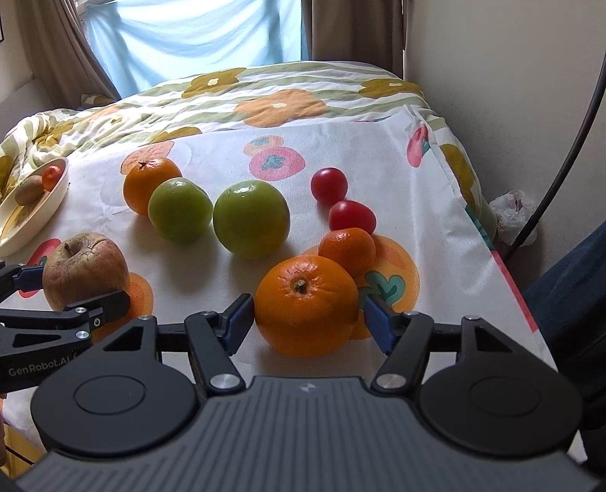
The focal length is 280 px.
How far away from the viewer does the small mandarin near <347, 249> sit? Approx. 169 mm.
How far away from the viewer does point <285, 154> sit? Approx. 294 mm.
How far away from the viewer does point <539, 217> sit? Approx. 371 mm.
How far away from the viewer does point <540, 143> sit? Approx. 478 mm.
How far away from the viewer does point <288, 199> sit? Approx. 244 mm.
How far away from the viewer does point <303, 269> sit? Approx. 128 mm.
